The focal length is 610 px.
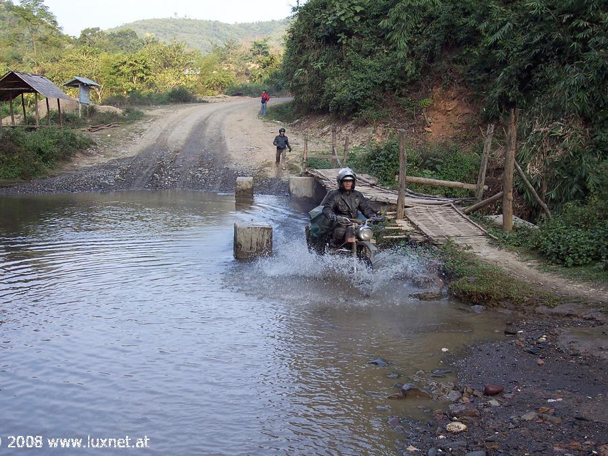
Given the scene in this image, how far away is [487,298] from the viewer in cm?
865

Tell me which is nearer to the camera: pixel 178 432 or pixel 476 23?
pixel 178 432

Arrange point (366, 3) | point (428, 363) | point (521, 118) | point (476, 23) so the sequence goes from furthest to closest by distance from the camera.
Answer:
point (366, 3), point (476, 23), point (521, 118), point (428, 363)

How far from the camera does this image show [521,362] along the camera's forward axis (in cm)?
645

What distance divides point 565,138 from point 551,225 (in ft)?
12.6

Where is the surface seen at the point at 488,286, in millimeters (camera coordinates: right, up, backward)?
(2702, -851, -8873)

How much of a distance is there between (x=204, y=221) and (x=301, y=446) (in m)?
11.4

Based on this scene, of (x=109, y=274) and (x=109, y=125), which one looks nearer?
(x=109, y=274)

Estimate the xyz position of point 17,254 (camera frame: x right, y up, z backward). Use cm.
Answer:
(-556, -51, -1188)

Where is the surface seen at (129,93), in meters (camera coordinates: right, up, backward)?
(-13.18, 10.15, -46.14)

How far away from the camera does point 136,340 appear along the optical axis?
7.48 meters

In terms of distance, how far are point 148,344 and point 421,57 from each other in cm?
2063

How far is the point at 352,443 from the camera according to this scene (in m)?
5.09

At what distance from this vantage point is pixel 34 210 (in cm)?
1703

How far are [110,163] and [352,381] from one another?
20.6 m

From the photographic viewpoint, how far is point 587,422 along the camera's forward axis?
493 centimetres

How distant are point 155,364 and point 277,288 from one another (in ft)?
11.0

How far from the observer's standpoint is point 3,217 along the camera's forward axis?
15764 millimetres

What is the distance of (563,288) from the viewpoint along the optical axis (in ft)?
28.6

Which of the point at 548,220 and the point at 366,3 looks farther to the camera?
the point at 366,3

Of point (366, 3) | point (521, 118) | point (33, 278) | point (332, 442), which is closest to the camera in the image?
point (332, 442)

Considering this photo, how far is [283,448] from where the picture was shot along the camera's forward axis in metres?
5.08

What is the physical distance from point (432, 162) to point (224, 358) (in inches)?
491
